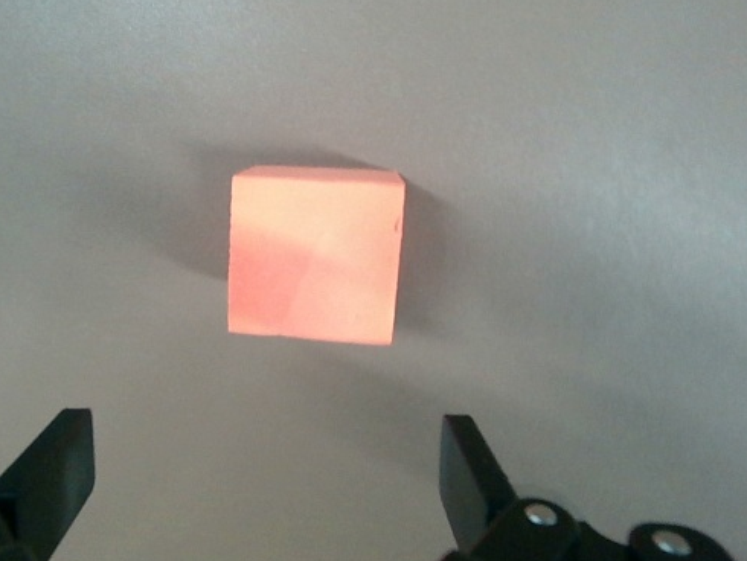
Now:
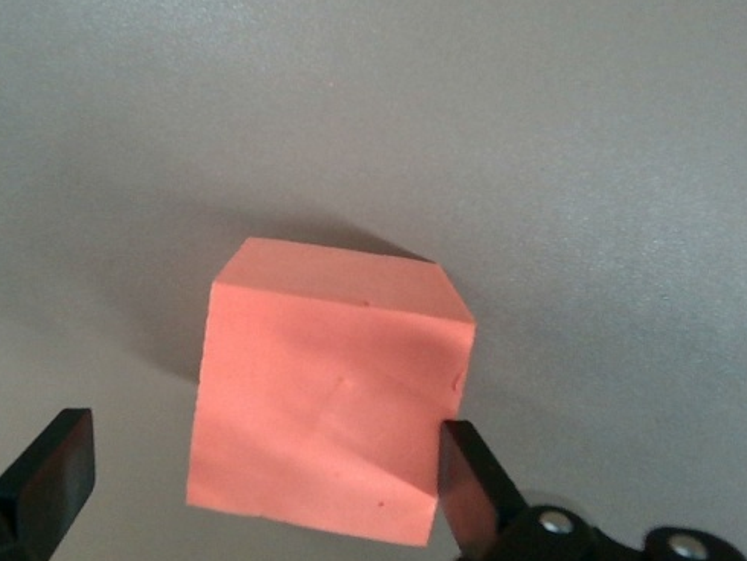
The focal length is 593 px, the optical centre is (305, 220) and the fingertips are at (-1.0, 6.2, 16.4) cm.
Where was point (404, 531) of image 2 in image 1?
[375, 332]
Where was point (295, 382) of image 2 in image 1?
[293, 237]
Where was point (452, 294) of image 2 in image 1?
[396, 178]
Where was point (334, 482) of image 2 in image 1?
[325, 302]
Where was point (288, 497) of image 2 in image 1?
[296, 317]
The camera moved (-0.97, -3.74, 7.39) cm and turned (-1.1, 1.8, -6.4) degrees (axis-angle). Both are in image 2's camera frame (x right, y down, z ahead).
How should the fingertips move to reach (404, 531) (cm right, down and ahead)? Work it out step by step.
In image 1: (375, 332)
Lens distortion: small
Corrected for the turn = (375, 332) rotated by (1.1, -1.8, 6.4) degrees = (344, 326)
Disparity in y = 326 - 531 = -205 px
Pixels from centre = 326 - 220 = 106 px
Depth = (focal length · move down - pixels from centre · move ahead) / disparity = (593 · (-3.74) - 106 · 7.39) / (-205) = (-2217.82 - 783.34) / (-205) = -3001.16 / (-205) = 14.6 cm
Right of the camera = (x - centre x) · depth / focal length = (404 - 305) · 14.6 / 593 = 2.4 cm
Down from the camera = (y - centre y) · depth / focal length = (531 - 220) · 14.6 / 593 = 7.7 cm
From the fingertips = (right, down, depth) - fingertips = (2.4, 7.7, 14.6) - (-1.0, 6.2, 16.4) = (3.4, 1.5, -1.8) cm
If I closed now, would that point be between the fingertips? maybe
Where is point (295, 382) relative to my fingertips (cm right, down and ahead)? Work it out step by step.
In image 1: (293, 237)
Lens distortion: small
Corrected for the turn = (293, 237) rotated by (1.1, -1.8, 6.4) degrees = (273, 223)
Disparity in y = 223 - 382 = -159 px
Pixels from centre = 223 - 220 = 3 px
Depth = (focal length · move down - pixels from centre · move ahead) / disparity = (593 · (-3.74) - 3 · 7.39) / (-159) = (-2217.82 - 22.17) / (-159) = -2239.99 / (-159) = 14.1 cm
Right of the camera = (x - centre x) · depth / focal length = (295 - 305) · 14.1 / 593 = -0.2 cm
Down from the camera = (y - centre y) · depth / focal length = (382 - 220) · 14.1 / 593 = 3.9 cm
From the fingertips = (right, down, depth) - fingertips = (-0.2, 3.9, 14.1) - (-1.0, 6.2, 16.4) = (0.8, -2.3, -2.3) cm
If I closed now, would that point be between the fingertips? no
